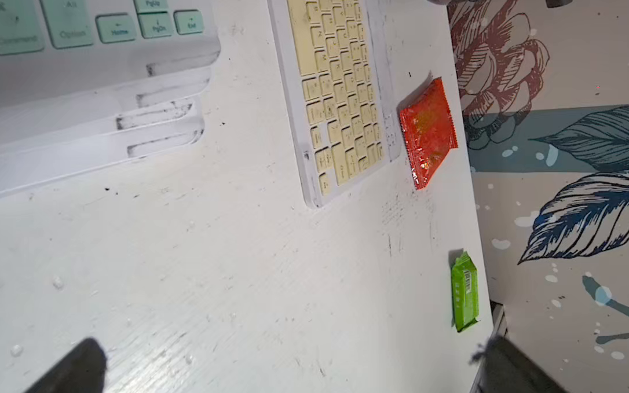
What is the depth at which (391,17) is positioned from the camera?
38.3 cm

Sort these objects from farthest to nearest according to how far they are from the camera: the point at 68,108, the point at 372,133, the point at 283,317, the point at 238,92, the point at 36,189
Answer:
the point at 372,133
the point at 283,317
the point at 238,92
the point at 36,189
the point at 68,108

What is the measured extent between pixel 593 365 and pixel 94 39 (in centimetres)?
76.3

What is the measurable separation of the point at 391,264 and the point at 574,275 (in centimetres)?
37.3

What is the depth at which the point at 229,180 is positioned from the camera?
0.744ft

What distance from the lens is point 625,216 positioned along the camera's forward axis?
21.03 inches

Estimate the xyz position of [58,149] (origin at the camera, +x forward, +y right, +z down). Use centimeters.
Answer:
(14.2, -9.8, -1.7)

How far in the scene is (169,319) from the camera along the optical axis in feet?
0.66

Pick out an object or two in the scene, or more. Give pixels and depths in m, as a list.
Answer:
- green packet (464,291): 0.501 m
- yellow-keyed keypad (324,3): 0.290 m
- red packet (426,131): 0.422 m

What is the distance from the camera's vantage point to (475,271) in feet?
1.71

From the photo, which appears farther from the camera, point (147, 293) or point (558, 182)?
point (558, 182)

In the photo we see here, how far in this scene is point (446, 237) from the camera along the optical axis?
1.634ft

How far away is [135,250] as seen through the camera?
0.18m

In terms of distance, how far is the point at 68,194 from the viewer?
0.521 ft

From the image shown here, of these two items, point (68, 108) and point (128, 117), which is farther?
point (128, 117)

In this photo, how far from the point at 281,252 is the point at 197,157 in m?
0.09

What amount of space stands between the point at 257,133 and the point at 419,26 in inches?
11.28

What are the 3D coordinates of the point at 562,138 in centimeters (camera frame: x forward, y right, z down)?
(54.1, 33.2, -7.7)
